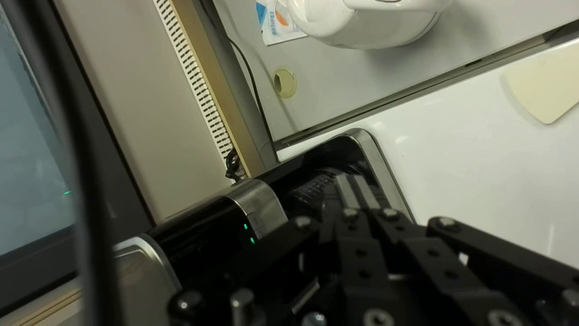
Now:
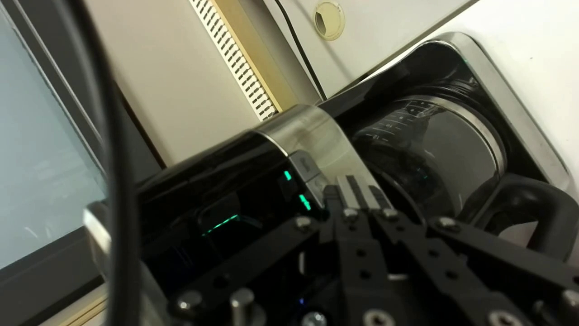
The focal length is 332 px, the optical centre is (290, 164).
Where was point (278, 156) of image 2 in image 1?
[240, 214]
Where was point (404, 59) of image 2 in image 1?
[327, 141]
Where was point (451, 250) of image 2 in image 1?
on the gripper
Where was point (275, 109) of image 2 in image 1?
[232, 146]
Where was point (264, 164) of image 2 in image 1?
[229, 221]
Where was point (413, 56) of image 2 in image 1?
[333, 141]
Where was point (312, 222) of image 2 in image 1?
on the gripper
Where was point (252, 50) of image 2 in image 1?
[220, 96]
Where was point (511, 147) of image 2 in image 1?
hidden
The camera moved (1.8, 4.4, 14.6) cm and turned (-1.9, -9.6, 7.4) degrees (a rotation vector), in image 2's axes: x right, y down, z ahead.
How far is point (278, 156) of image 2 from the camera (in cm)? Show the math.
Match in image 1: (240, 214)
Lens distortion: small
With the camera's turn undone = (240, 214) rotated by (1.9, 9.6, -7.4) degrees = (302, 205)
Parallax in y = 205 − 156 = 49 px
Pixels from centre = 205 − 164 = 41 px
Depth = (focal length × move down − pixels from centre × move ahead) / parallax = (332 × 4.4 − 41 × 14.6) / 49 = (1460.8 − 598.6) / 49 = 862.2 / 49 = 17.6 cm
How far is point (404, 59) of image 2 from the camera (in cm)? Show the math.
Match in image 1: (327, 141)
Lens distortion: small
With the camera's turn undone = (327, 141) rotated by (1.9, 9.6, -7.4) degrees = (381, 121)
Parallax in y = 121 − 59 = 62 px
Pixels from centre = 121 − 164 = -43 px
Depth = (focal length × move down − pixels from centre × move ahead) / parallax = (332 × 4.4 − (-43) × 14.6) / 62 = (1460.8 − (-627.8)) / 62 = 2088.6 / 62 = 33.7 cm
